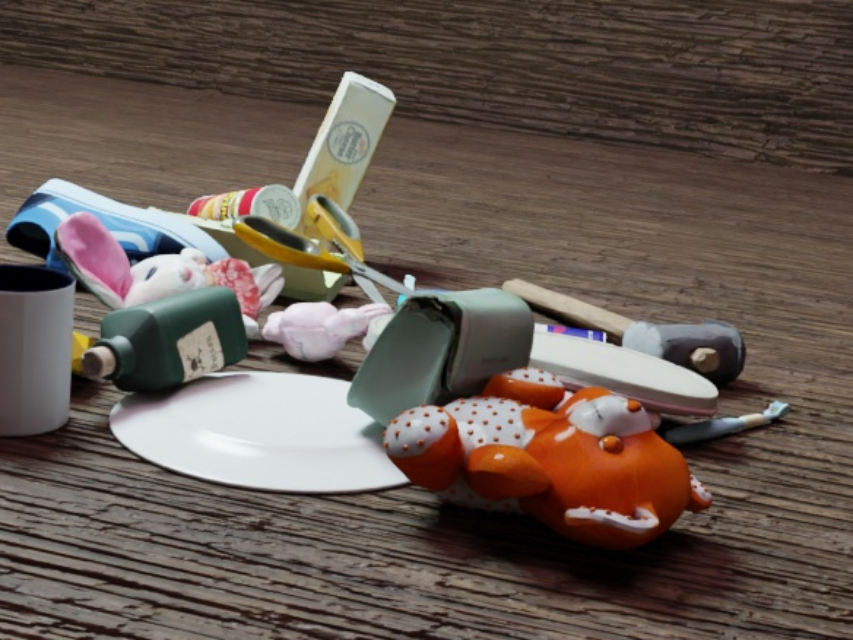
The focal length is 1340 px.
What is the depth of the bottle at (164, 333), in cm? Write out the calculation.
Edges: (81, 365), (244, 322)
True size ≈ 12.1 cm
Apparent size = sqrt((244 - 81)^2 + (365 - 322)^2) = 169 px
Distance = focal length * true size / apparent size = 1340 * 12.1 / 169 = 95.9 cm
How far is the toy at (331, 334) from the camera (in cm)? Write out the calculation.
Edges: (271, 314), (390, 314)
True size ≈ 9.7 cm
Apparent size = 390 - 271 = 119 px
Distance = focal length * true size / apparent size = 1340 * 9.7 / 119 = 109.2 cm
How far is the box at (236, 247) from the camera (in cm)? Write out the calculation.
Edges: (166, 214), (338, 293)
True size ≈ 18.6 cm
Apparent size = sqrt((338 - 166)^2 + (293 - 214)^2) = 189 px
Distance = focal length * true size / apparent size = 1340 * 18.6 / 189 = 131.9 cm
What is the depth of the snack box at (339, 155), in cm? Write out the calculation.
Edges: (373, 80), (306, 233)
True size ≈ 17.8 cm
Apparent size = sqrt((373 - 306)^2 + (233 - 80)^2) = 167 px
Distance = focal length * true size / apparent size = 1340 * 17.8 / 167 = 142.8 cm
